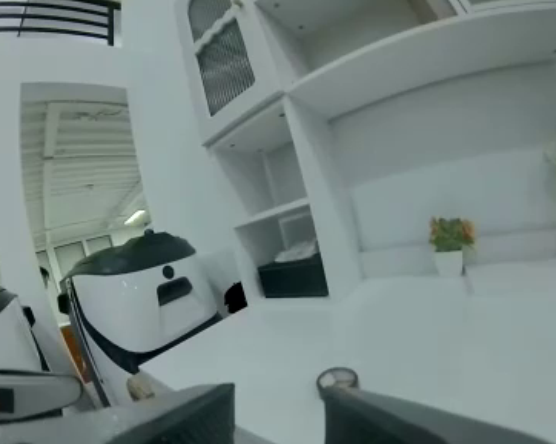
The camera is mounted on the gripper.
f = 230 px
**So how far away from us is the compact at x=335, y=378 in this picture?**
Depth: 21.9 cm.

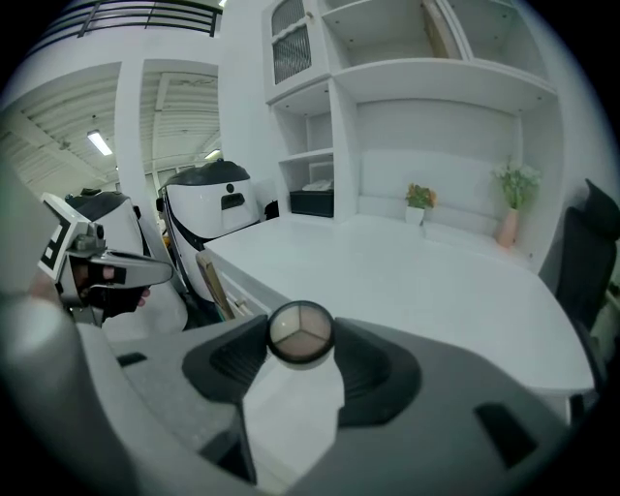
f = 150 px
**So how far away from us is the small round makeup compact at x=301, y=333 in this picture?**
Depth: 9.0 cm.

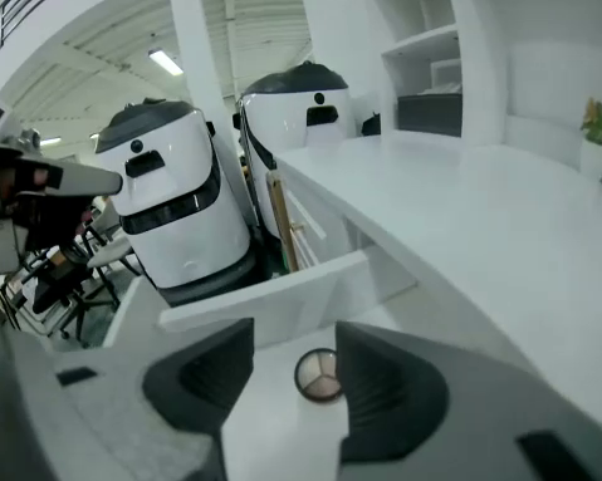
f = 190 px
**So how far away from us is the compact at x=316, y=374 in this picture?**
Depth: 15.3 cm.

